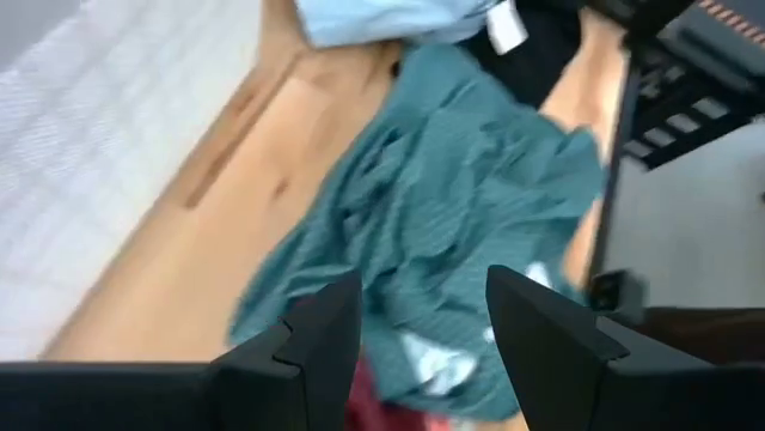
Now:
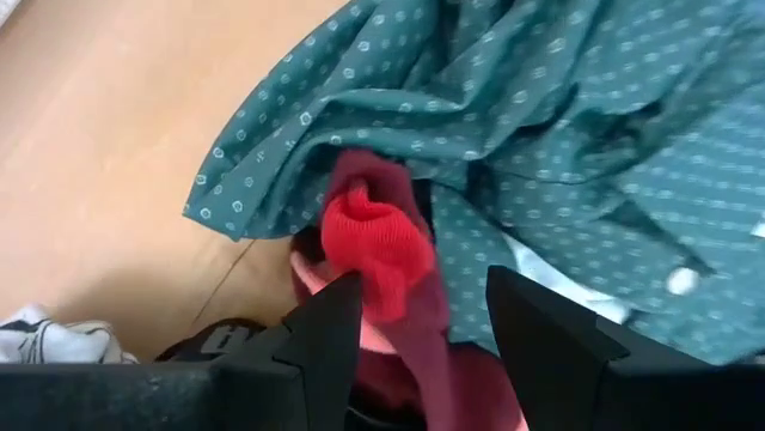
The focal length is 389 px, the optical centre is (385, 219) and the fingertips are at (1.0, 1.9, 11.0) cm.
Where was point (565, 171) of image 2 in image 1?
[414, 287]
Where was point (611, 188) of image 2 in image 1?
[440, 291]
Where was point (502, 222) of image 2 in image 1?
[393, 322]
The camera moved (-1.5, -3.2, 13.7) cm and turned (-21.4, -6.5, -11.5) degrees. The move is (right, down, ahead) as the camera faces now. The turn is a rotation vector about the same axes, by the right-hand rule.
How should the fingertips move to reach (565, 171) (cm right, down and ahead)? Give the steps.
Same point in image 1: (414, 287)
Lens distortion: small
With the camera's turn undone = (414, 287) rotated by (21.4, 6.5, 11.5) degrees = (460, 150)
Parallax in x = 460 - 565 = -105 px
Pixels from centre = 460 - 385 = 75 px
Depth = (focal length · move right - pixels from centre · move ahead) / parallax = (389 · (-1.5) - 75 · 13.7) / (-105) = (-583.5 - 1027.5) / (-105) = -1611 / (-105) = 15.3 cm
Right of the camera = (x - centre x) · depth / focal length = (565 - 385) · 15.3 / 389 = 7.1 cm
Down from the camera = (y - centre y) · depth / focal length = (171 - 219) · 15.3 / 389 = -1.9 cm
From the fingertips = (right, down, depth) - fingertips = (7.1, -1.9, 15.3) - (1.0, 1.9, 11.0) = (6.1, -3.8, 4.3) cm
Between the fingers? no
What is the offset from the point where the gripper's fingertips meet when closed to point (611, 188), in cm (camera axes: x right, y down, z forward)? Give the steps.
Same point in image 1: (440, 291)
Lens distortion: small
With the camera's turn undone = (440, 291) rotated by (21.4, 6.5, 11.5) degrees = (485, 159)
Parallax in x = 485 - 611 = -126 px
Pixels from centre = 485 - 385 = 100 px
Depth = (focal length · move right - pixels from centre · move ahead) / parallax = (389 · (-1.5) - 100 · 13.7) / (-126) = (-583.5 - 1370) / (-126) = -1953.5 / (-126) = 15.5 cm
Right of the camera = (x - centre x) · depth / focal length = (611 - 385) · 15.5 / 389 = 9.0 cm
Down from the camera = (y - centre y) · depth / focal length = (188 - 219) · 15.5 / 389 = -1.2 cm
From the fingertips = (right, down, depth) - fingertips = (9.0, -1.2, 15.5) - (1.0, 1.9, 11.0) = (8.0, -3.1, 4.5) cm
Between the fingers? no
